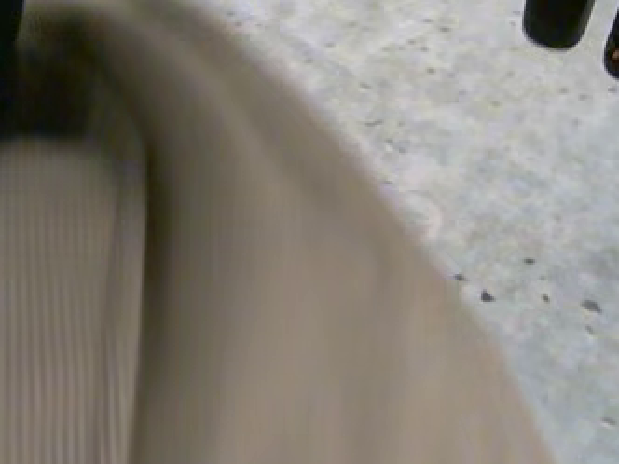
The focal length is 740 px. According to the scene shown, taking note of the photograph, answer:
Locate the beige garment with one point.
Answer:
(209, 455)

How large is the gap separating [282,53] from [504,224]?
0.213 meters

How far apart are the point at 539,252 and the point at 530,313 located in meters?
0.045

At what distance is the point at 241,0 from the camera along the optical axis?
1.902ft

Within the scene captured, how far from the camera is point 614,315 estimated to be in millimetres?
512

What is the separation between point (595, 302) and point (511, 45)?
0.200 metres

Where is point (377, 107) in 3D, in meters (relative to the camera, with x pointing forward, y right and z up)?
(0.554, 0.052, 0.094)

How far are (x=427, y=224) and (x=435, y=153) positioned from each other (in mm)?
53

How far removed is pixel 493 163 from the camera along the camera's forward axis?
53.8cm

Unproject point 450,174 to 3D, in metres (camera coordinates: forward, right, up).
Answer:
(0.541, 0.104, 0.042)

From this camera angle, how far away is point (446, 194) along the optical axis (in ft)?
1.768

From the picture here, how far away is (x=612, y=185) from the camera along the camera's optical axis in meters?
0.524

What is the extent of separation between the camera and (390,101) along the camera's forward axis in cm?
55.4

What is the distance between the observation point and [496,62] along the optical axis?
54.8 cm

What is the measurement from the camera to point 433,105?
0.549m
